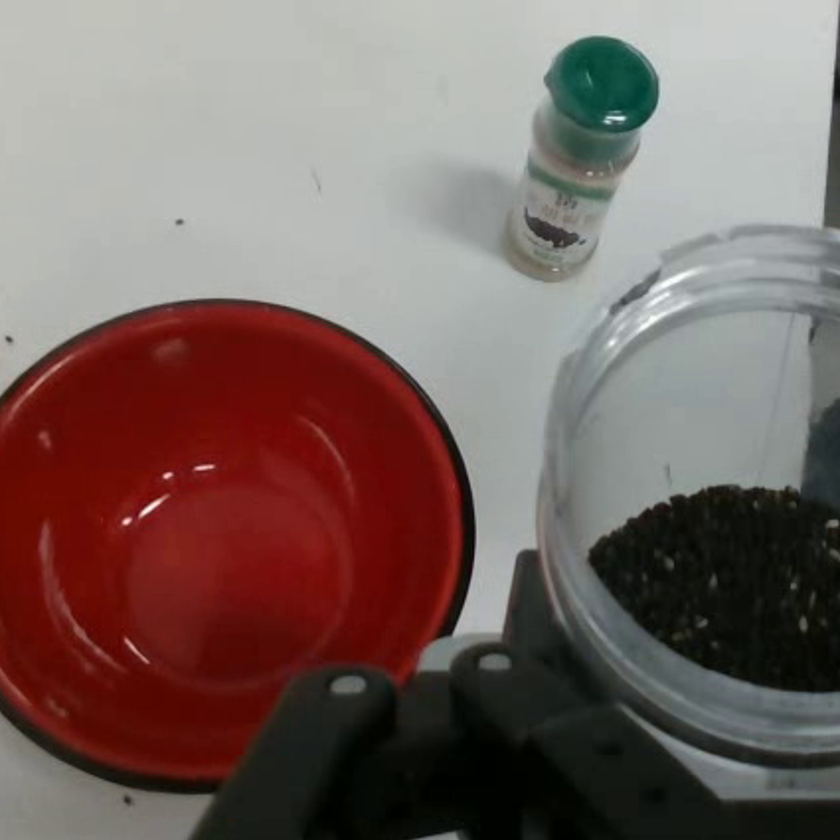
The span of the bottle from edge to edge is 3.3 cm.
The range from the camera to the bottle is 40.6 cm.
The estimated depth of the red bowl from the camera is 41.6 cm.
